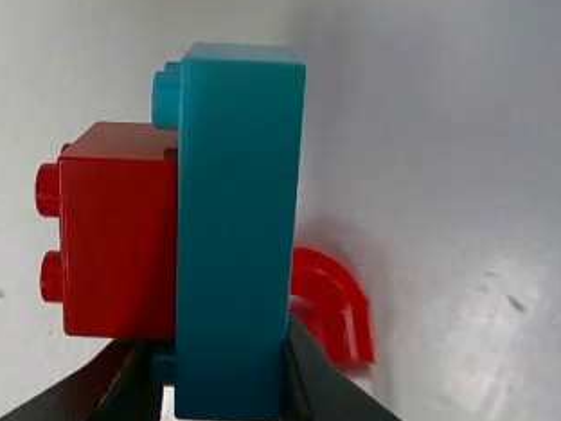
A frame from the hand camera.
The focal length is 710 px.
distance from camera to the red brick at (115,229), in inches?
4.5
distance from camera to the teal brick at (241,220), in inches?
4.5
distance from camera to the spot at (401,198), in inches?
9.0
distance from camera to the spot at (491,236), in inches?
8.9
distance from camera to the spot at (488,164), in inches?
8.8
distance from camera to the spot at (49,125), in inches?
9.5
